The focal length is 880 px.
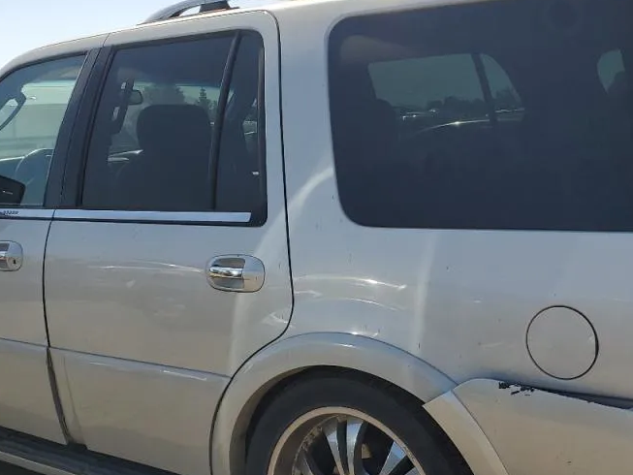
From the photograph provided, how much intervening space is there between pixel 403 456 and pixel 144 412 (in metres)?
1.00

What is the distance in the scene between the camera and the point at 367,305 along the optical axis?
7.92 ft

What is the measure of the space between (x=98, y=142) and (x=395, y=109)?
1267 millimetres

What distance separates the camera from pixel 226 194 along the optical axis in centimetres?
283

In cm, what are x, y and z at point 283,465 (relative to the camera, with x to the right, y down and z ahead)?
(-10, 71, 272)

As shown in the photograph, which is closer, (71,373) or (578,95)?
(578,95)

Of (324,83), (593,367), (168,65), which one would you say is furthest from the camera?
(168,65)

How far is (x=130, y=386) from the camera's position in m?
3.03

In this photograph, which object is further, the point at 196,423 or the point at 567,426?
the point at 196,423

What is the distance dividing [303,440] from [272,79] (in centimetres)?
112

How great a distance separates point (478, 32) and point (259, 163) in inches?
31.1

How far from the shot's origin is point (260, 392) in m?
2.67

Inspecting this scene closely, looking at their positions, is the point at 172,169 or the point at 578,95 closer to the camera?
the point at 578,95

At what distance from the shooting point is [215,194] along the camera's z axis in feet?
9.38

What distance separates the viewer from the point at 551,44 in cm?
223

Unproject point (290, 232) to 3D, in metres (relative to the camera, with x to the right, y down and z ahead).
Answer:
(-0.08, -0.01, 2.62)

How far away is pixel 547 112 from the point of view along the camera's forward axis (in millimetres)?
2206

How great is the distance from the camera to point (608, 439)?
6.61 ft

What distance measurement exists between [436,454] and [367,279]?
0.51 metres

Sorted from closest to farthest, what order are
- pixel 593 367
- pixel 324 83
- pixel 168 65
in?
1. pixel 593 367
2. pixel 324 83
3. pixel 168 65

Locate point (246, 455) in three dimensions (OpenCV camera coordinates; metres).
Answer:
(-0.23, 0.71, 2.84)

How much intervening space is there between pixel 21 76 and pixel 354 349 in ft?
6.80

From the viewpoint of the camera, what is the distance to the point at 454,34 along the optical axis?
2.42 metres
